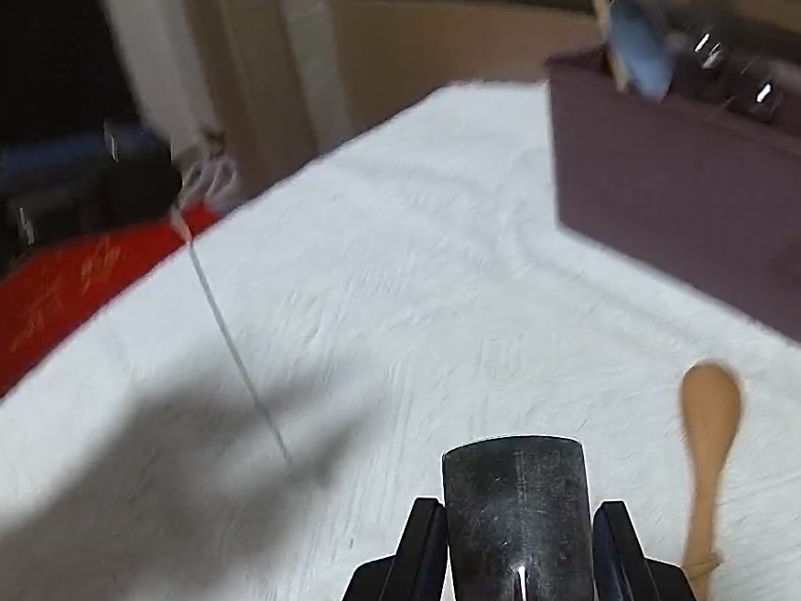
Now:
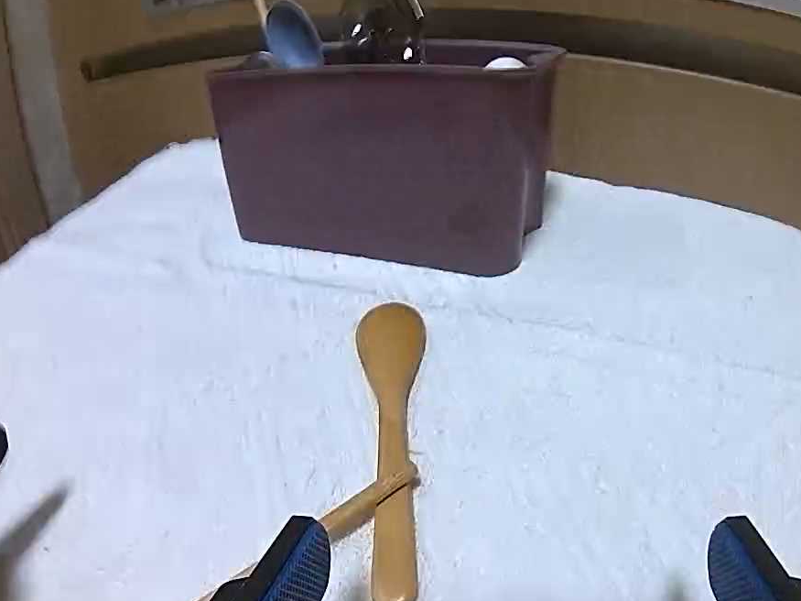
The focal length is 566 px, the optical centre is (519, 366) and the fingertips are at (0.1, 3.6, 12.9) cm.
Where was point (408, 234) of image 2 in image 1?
[733, 276]
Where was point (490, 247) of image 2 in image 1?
out of view
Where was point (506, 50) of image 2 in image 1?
out of view
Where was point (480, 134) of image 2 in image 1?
out of view
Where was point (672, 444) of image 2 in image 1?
out of view
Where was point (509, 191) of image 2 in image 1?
out of view
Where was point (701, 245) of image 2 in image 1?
out of view
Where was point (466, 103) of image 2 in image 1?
out of view
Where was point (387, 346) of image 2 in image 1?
[709, 416]
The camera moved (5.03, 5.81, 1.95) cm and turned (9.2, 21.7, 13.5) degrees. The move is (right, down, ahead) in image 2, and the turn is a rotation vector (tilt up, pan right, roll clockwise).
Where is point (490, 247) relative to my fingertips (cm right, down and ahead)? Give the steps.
In image 1: out of view, so can't triangulate
Estimated depth ≈ 26.6 cm
Right of the camera = (x − centre x) × depth ÷ focal length = (490 − 519) × 26.6 ÷ 566 = -1.4 cm
Down from the camera = (y − centre y) × depth ÷ focal length = (247 − 366) × 26.6 ÷ 566 = -5.6 cm
Offset = (right, down, depth) − fingertips = (-1.4, -5.6, 26.6) − (0.1, 3.6, 12.9) = (-1.5, -9.2, 13.7) cm
Between the fingers? no
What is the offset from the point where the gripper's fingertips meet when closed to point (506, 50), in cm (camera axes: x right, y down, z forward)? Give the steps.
In image 1: out of view, so can't triangulate
Estimated depth ≈ 27.0 cm
Right of the camera ≈ -0.7 cm
Down from the camera ≈ -17.0 cm
Offset = (right, down, depth) − fingertips = (-0.7, -17.0, 27.0) − (0.1, 3.6, 12.9) = (-0.8, -20.6, 14.1) cm
Between the fingers? no
